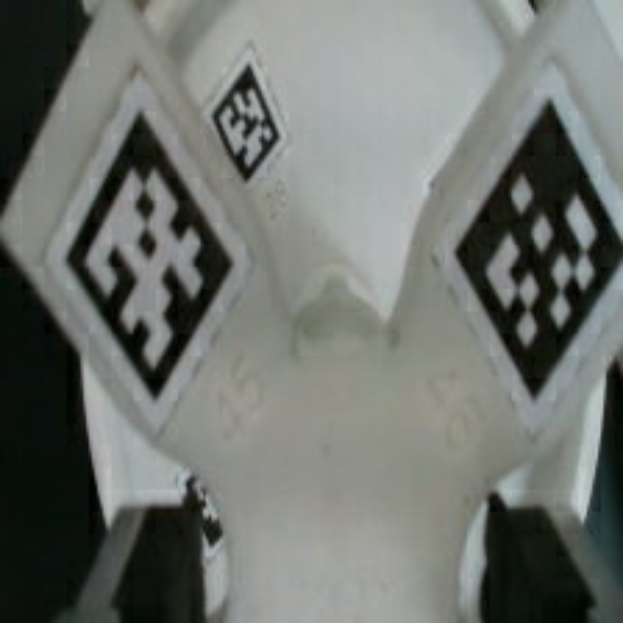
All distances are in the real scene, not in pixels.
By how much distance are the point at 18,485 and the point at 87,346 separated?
0.170 meters

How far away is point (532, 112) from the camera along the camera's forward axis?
6.7cm

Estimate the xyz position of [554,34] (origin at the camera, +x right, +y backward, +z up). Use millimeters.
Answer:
(38, -70, 24)

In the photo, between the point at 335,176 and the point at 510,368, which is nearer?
the point at 510,368

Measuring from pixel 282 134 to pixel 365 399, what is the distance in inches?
4.81

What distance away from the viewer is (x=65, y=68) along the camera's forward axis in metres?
0.184

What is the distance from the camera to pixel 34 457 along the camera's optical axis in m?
0.197

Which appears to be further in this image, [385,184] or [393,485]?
[385,184]

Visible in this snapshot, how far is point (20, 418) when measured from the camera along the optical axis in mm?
196

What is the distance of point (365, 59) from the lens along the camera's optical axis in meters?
0.177

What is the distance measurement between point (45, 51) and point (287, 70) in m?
0.101

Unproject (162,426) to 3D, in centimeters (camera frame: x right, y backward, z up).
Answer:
(-2.4, -7.0, -1.1)

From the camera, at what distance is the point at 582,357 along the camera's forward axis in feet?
0.234

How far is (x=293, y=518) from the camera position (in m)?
0.073

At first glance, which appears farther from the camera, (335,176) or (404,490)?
(335,176)

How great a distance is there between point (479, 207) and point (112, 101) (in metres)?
0.054

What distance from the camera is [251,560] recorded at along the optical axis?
0.243 ft

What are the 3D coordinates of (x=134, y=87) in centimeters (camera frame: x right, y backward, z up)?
(-2.6, -6.3, 1.7)

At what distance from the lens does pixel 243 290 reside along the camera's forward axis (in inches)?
2.64

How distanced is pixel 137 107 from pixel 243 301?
0.022 metres
